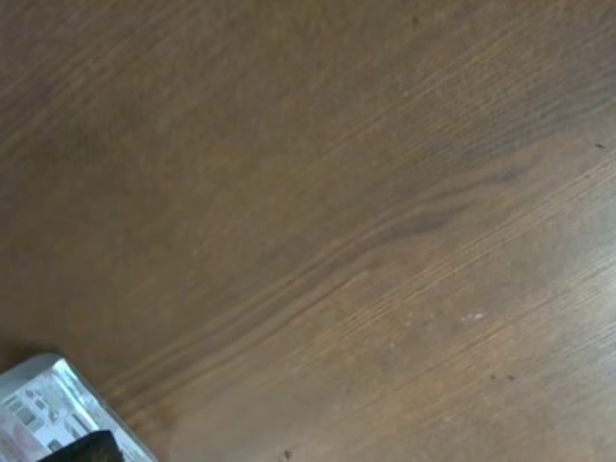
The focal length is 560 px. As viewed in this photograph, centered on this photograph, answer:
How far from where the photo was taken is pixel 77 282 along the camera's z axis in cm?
36.9

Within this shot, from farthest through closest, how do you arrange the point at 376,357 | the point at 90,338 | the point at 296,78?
1. the point at 90,338
2. the point at 376,357
3. the point at 296,78

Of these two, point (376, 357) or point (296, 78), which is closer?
point (296, 78)

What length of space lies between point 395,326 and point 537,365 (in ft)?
0.30

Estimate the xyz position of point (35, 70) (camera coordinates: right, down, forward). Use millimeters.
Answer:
(-151, -90, 347)

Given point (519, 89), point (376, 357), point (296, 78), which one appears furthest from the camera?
point (376, 357)

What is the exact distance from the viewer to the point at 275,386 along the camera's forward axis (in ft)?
1.18

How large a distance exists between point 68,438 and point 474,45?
0.31 metres

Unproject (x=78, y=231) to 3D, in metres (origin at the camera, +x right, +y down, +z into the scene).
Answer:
(-0.135, 0.001, 0.362)

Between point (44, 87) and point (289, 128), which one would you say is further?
point (44, 87)

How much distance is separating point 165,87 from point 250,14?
63 mm

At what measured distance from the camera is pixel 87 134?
349 mm

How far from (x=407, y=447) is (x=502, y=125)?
0.685 feet

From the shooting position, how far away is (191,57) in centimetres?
32.9

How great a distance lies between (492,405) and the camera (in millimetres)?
334

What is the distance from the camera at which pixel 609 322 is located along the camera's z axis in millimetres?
311

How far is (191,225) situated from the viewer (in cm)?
34.8

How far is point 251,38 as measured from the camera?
1.050 feet

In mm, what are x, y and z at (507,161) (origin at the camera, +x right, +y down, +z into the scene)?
(113, -39, 305)

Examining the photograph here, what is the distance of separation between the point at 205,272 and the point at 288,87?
12.1 cm

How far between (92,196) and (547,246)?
0.27 meters

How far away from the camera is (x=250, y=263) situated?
0.35 meters

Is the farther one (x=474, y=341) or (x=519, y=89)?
(x=474, y=341)
